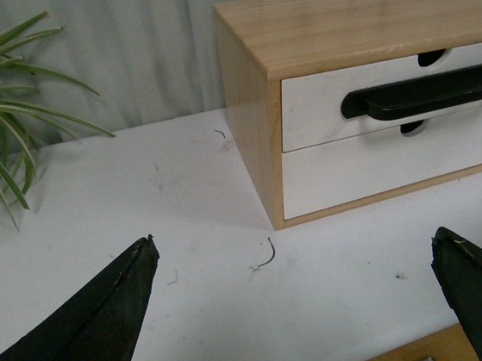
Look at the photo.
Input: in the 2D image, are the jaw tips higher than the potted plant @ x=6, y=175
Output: No
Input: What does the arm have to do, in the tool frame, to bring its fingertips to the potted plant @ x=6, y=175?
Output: Left: 0.313 metres, then down: 0.159 metres, then forward: 0.278 metres
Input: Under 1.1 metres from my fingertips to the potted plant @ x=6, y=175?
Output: Yes
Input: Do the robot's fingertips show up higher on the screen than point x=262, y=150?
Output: No
